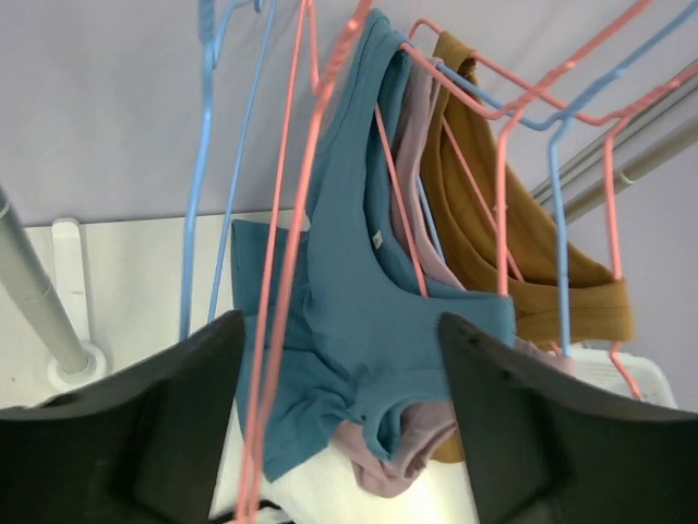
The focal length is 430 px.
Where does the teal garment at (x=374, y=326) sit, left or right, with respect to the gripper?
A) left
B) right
B)
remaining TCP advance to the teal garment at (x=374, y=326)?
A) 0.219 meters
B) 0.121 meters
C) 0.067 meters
B)
